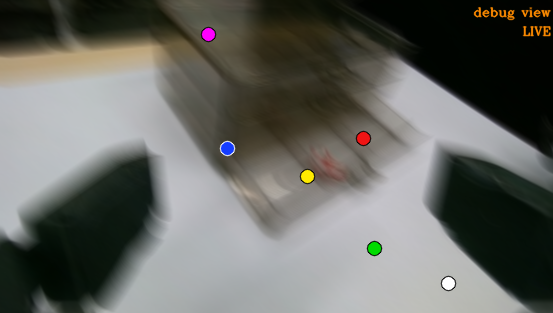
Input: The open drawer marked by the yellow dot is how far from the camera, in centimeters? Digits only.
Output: 28.5
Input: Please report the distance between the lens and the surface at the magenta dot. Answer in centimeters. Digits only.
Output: 23.2
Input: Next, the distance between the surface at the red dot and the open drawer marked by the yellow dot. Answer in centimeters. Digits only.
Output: 10.4
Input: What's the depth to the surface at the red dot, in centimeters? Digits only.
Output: 34.5
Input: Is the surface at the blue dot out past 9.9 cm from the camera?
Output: Yes
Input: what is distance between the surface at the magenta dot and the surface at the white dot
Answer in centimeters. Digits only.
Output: 29.1
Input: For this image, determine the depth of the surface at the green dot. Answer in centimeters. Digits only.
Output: 24.8
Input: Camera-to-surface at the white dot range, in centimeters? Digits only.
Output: 24.0
